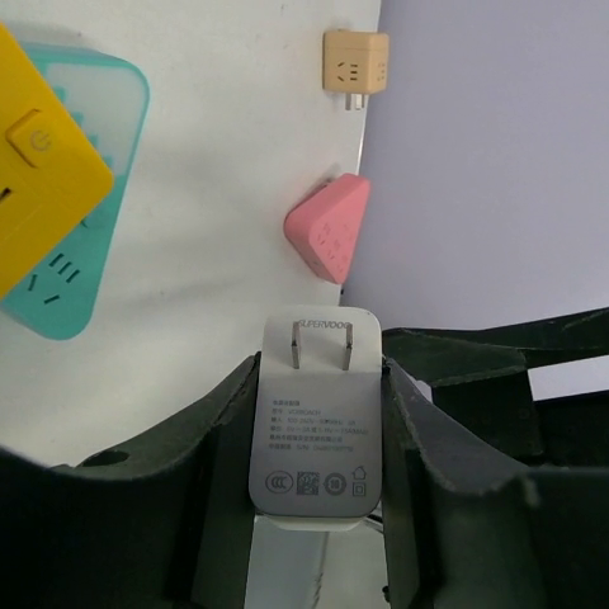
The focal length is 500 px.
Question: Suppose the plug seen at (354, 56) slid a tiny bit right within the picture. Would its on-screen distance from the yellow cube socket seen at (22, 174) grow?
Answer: yes

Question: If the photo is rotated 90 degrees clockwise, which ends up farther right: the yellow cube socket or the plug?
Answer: the plug

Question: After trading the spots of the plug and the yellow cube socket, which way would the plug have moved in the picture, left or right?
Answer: left

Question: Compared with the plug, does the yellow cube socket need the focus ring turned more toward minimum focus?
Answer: yes

